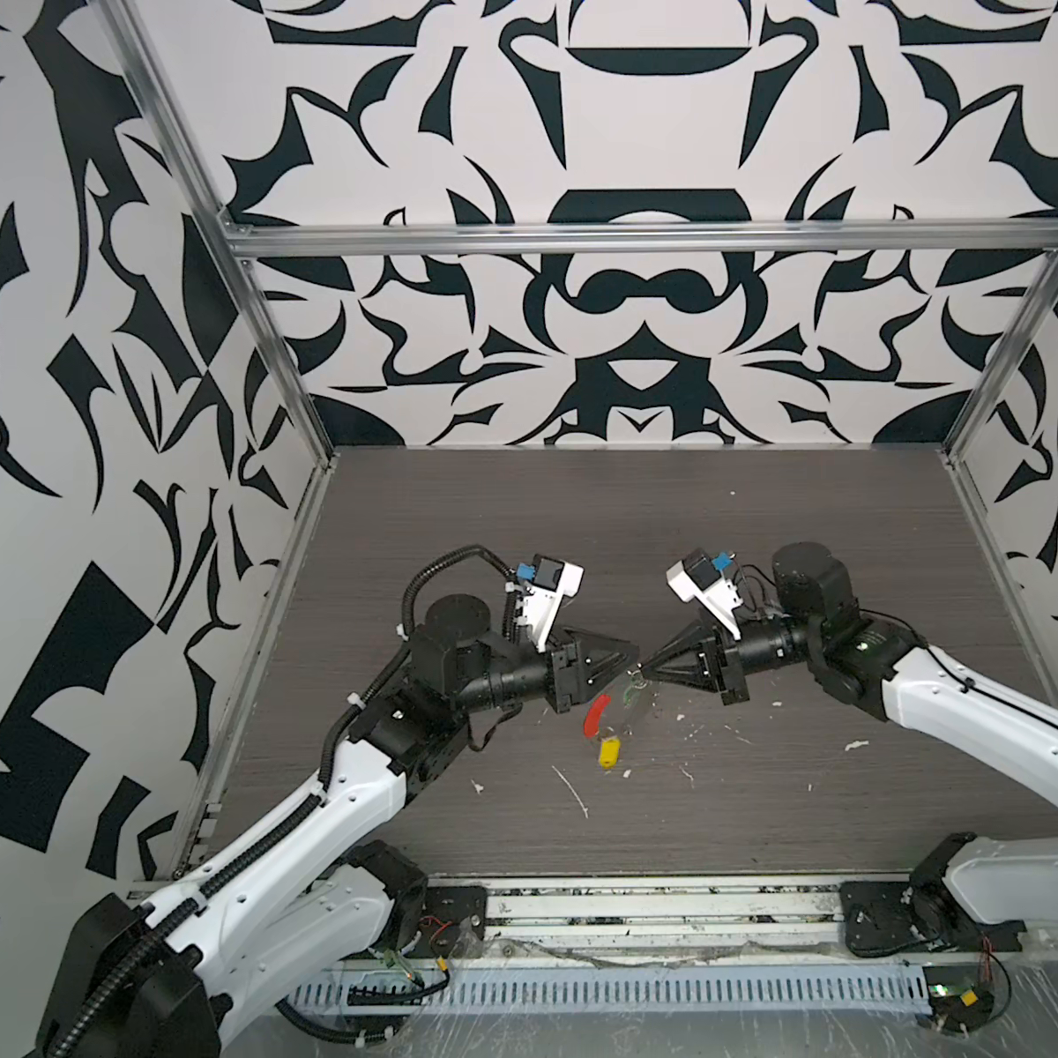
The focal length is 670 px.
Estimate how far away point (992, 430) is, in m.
1.19
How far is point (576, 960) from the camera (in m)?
0.73
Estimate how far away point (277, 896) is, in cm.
46.8
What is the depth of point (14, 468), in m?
0.63
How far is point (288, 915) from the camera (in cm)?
55.5
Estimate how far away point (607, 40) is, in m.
0.78
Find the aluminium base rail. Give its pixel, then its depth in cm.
(520, 912), 76.6 cm
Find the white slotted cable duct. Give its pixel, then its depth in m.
(460, 991), 0.712 m
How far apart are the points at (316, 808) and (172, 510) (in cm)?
55.8
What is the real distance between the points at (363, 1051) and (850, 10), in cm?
123.5
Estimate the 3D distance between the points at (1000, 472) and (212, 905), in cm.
118.8
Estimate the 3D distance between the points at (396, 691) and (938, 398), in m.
1.04
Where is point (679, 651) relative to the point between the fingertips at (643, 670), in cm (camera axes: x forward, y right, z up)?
-2.1, 3.6, 2.5
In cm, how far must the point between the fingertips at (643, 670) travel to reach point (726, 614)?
10.7
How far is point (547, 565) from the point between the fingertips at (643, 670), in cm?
15.6
